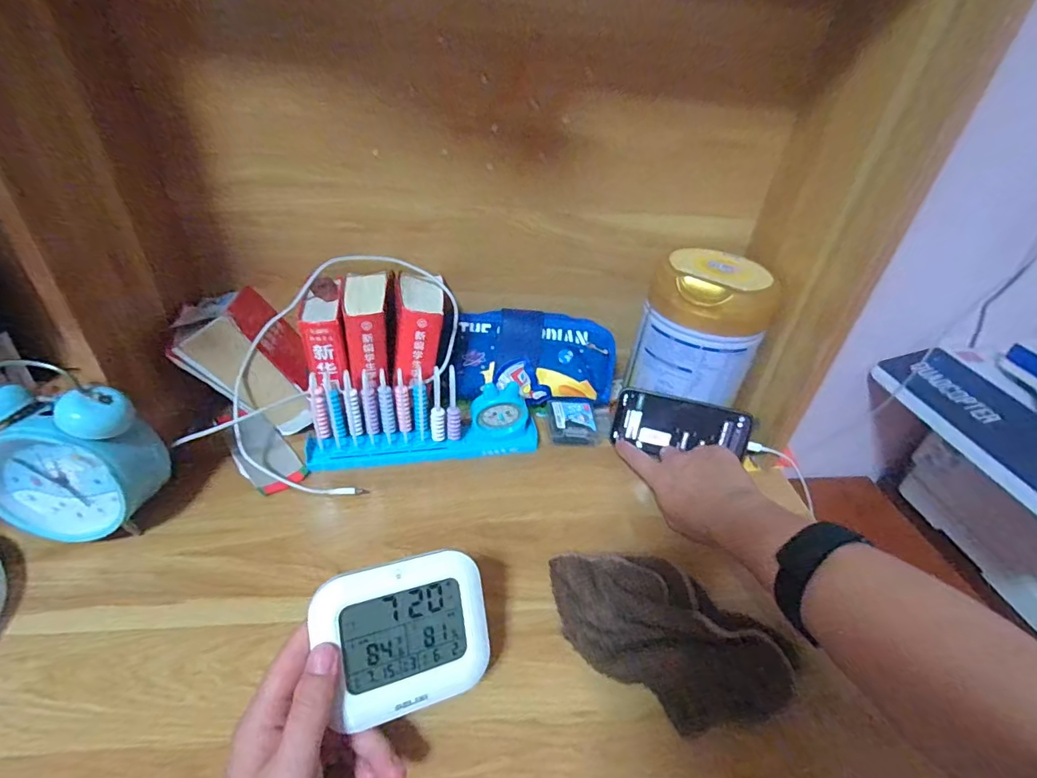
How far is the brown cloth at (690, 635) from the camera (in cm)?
37.6
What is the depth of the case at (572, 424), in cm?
57.0
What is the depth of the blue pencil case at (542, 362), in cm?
59.0
